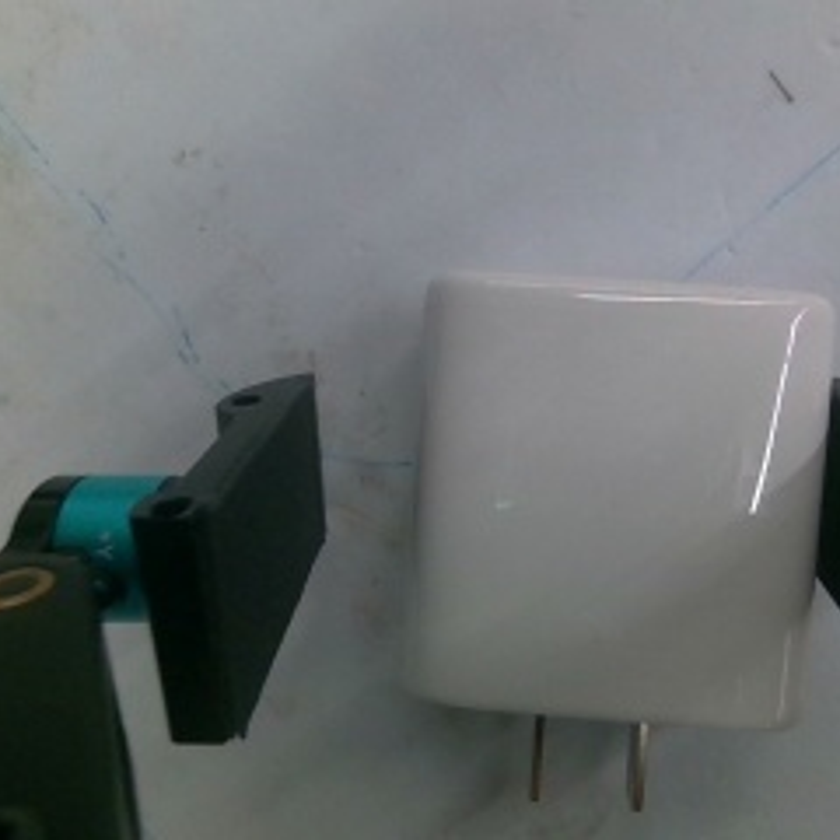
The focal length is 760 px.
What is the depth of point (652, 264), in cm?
10.8
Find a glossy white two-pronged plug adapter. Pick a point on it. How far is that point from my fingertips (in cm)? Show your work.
Where the fingertips would meet: pixel (555, 470), depth ~ 11.4 cm
Glossy white two-pronged plug adapter: pixel (628, 411), depth ~ 8.3 cm
Forward = object depth - fingertip depth = 8.3 - 11.4 = -3.1 cm
Right of the fingertips ~ 0.6 cm
Down from the fingertips ~ -0.8 cm
Straight-line distance = sqrt(forward**2 + right**2 + down**2) = sqrt((-3.1)**2 + 0.6**2 + (-0.8)**2) = 3.3 cm
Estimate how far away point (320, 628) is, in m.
0.112
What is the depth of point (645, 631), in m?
0.084
